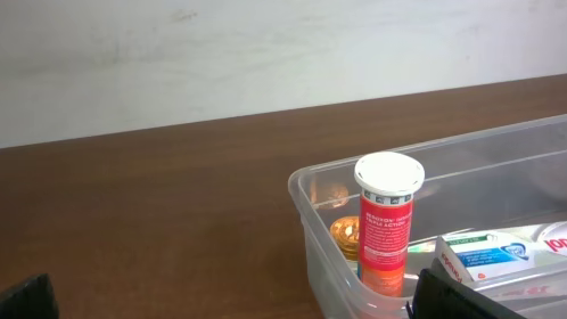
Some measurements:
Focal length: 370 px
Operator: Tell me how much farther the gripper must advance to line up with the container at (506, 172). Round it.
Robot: 0.22 m
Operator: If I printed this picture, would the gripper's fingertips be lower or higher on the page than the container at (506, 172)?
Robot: lower
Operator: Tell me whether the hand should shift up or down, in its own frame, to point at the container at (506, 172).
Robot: down
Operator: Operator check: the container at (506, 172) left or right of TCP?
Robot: right
